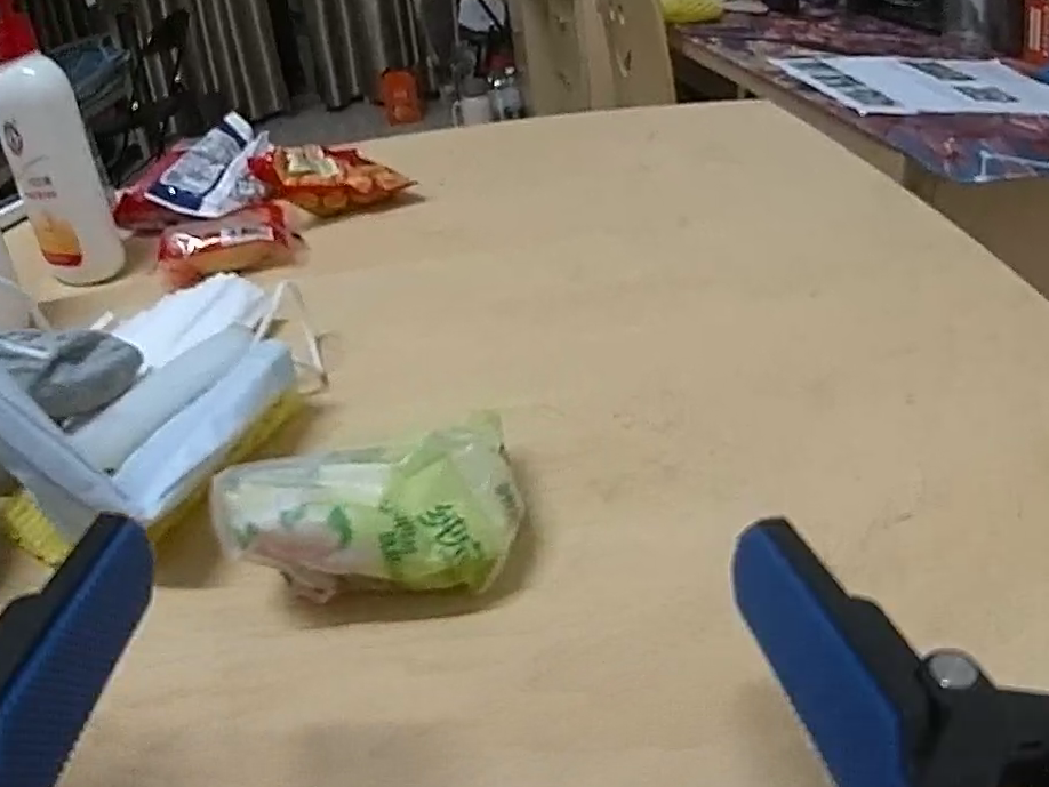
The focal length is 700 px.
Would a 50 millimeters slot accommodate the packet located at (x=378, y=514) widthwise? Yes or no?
Yes.
